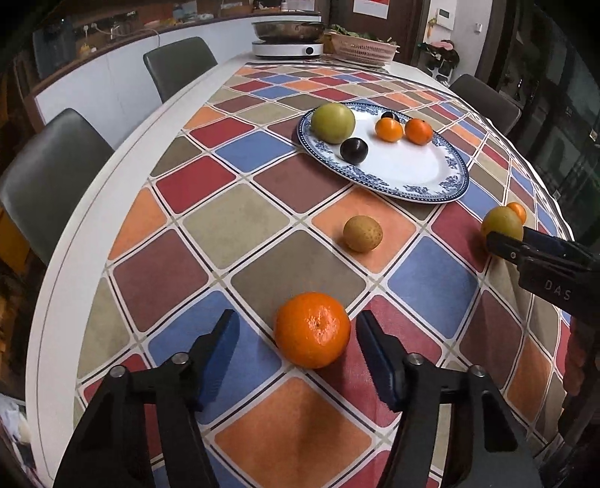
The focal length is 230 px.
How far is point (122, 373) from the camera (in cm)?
5.7
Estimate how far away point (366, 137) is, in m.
0.252
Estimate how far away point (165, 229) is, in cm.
17.3
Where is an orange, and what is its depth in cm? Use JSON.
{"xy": [312, 329], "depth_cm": 10.5}
